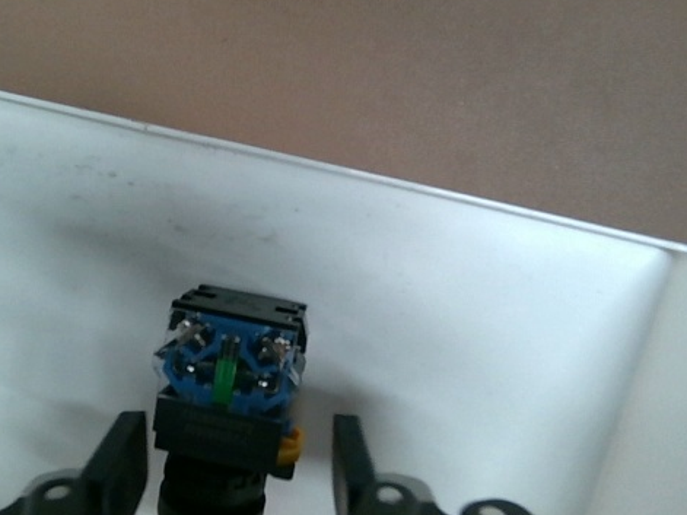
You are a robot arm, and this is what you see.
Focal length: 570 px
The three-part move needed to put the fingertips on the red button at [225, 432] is 0 inches to the left, 1 inch up and 1 inch back.
